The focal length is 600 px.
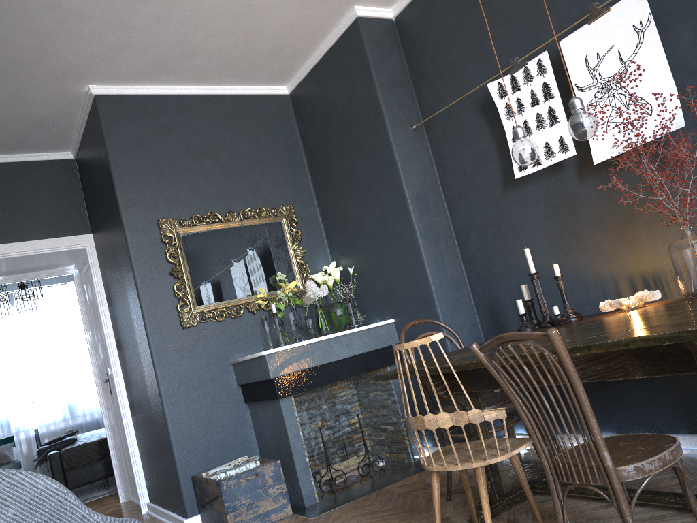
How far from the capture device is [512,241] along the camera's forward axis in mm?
3570

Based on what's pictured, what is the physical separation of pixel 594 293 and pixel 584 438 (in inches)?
66.5

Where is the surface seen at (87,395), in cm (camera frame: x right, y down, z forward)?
(-380, 181, 878)

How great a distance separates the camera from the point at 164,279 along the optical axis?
407 cm

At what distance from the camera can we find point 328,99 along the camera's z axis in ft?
14.6

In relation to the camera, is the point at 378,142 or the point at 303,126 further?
the point at 303,126

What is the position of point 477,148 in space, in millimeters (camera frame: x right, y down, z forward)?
(787, -751, 3685)

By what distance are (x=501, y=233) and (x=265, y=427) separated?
6.41ft

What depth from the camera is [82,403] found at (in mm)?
8749

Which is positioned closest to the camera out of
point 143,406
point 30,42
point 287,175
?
point 30,42

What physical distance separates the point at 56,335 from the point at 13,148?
15.7ft

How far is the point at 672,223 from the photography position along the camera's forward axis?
2.75 metres

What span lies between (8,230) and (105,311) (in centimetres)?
96

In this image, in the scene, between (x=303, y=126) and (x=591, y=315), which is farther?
(x=303, y=126)

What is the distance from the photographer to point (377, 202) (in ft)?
13.5

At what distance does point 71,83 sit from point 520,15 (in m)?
2.86

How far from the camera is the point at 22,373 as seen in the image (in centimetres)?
852

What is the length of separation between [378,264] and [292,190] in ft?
3.28

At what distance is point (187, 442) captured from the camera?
3.90 meters

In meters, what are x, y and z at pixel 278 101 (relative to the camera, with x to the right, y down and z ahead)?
(-0.56, -1.36, 4.85)

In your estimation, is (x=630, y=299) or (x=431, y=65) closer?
(x=630, y=299)

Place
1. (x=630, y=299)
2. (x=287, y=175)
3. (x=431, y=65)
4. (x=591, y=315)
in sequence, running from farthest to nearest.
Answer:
(x=287, y=175) > (x=431, y=65) > (x=591, y=315) > (x=630, y=299)

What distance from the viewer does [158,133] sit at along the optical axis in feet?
14.0
